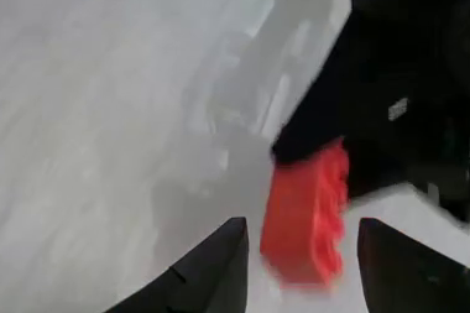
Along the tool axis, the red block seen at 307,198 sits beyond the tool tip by 4 cm.
